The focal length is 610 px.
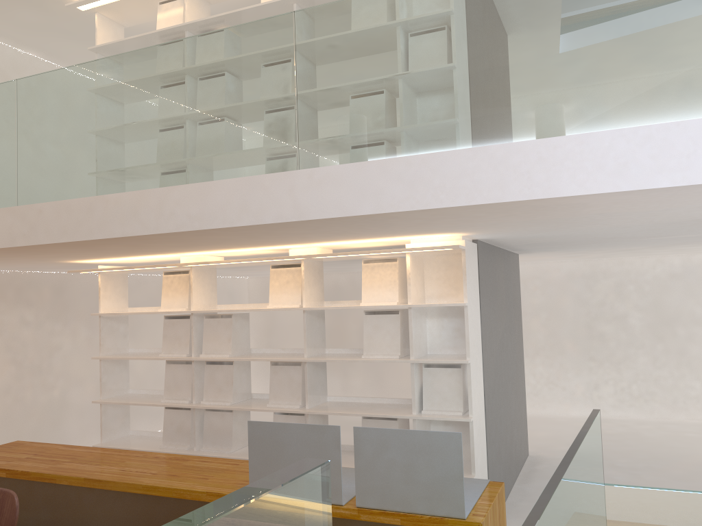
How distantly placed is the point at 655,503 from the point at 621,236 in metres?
2.26

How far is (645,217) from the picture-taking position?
296cm

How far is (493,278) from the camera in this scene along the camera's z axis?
14.3ft

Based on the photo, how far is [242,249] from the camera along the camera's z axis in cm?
402

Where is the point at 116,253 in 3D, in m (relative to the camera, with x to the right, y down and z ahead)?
(-1.52, -0.06, 3.94)

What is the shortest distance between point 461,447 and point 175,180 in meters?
1.85

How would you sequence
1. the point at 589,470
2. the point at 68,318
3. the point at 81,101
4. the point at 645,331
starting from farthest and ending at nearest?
the point at 645,331 → the point at 68,318 → the point at 81,101 → the point at 589,470

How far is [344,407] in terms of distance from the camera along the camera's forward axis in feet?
12.9

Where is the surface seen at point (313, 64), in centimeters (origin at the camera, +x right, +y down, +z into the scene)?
(-17, -90, 275)

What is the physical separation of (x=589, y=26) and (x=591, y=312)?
17.7 feet

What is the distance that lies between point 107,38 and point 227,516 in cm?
527

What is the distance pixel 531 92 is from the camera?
2.37 meters

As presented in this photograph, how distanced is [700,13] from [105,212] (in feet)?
8.90

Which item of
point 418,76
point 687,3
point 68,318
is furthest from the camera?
point 68,318

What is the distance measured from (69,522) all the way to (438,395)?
6.96 ft

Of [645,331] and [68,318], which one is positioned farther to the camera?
[645,331]

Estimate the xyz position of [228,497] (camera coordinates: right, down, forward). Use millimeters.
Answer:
(-83, 159, 411)

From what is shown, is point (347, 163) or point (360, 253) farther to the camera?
point (360, 253)

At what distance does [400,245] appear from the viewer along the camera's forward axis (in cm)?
414

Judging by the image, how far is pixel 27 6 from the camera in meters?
4.84

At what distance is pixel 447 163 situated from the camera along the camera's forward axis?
7.80 ft

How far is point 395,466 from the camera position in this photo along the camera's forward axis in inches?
97.1

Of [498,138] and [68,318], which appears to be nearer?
[498,138]
